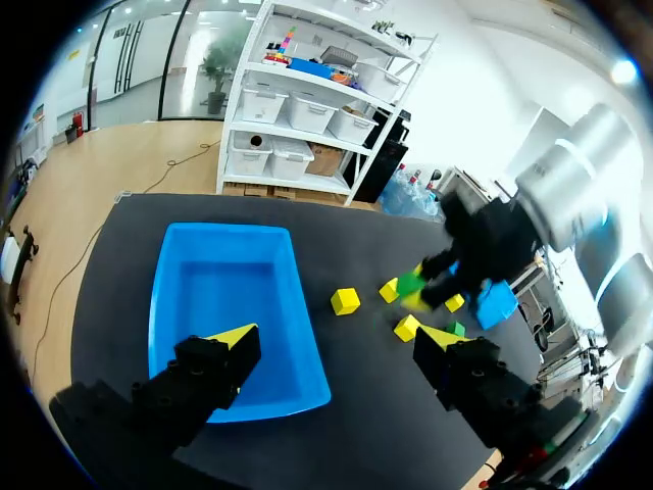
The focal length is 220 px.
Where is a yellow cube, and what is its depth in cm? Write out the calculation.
Pixel: (345, 301)
Endpoints: (340, 289), (350, 313)
Size in the image = sqrt((350 - 340)**2 + (313 - 289)**2) = 26 px
Physical size ~ 3.9 cm
Depth = focal length * physical size / size in the image = 220 * 3.9 / 26 = 33.0 cm
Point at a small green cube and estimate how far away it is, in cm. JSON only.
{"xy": [454, 327], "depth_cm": 36.0}
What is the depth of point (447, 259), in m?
0.263
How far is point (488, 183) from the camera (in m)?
2.933
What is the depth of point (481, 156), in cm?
255.5
